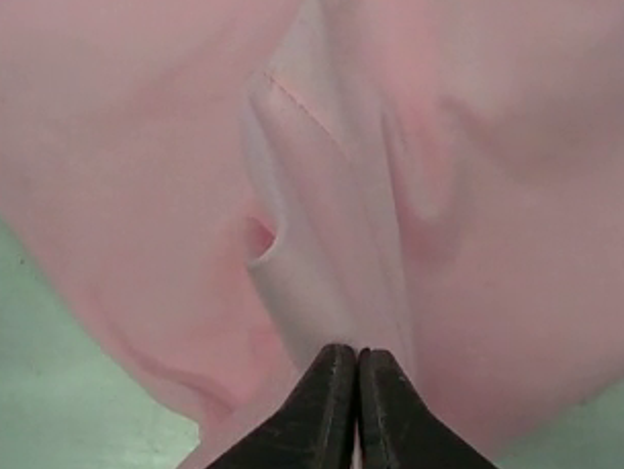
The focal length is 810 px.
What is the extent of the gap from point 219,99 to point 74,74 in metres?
0.048

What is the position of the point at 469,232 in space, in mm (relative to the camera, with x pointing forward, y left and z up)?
(236, -47, 1)

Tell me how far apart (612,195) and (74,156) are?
0.167 meters

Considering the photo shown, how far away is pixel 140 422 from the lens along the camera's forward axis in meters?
0.252

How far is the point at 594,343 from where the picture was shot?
232 millimetres

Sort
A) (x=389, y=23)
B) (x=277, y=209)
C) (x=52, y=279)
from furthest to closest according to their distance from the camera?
(x=52, y=279) → (x=389, y=23) → (x=277, y=209)

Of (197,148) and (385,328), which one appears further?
(197,148)

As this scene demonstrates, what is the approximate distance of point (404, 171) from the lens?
23.1 centimetres

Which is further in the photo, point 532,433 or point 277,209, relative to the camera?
point 532,433

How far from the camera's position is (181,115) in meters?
0.258

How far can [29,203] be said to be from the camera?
10.31 inches

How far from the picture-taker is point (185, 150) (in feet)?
0.843

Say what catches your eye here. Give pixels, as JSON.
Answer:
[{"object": "pink t-shirt", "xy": [383, 134]}]

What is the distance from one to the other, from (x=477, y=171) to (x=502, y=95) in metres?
0.023

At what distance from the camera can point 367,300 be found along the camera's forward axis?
0.601ft

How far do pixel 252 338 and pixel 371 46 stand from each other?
0.309ft

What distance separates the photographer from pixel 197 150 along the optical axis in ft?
0.842

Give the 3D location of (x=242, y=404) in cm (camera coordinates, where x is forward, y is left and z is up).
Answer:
(24.6, 2.1, -5.2)
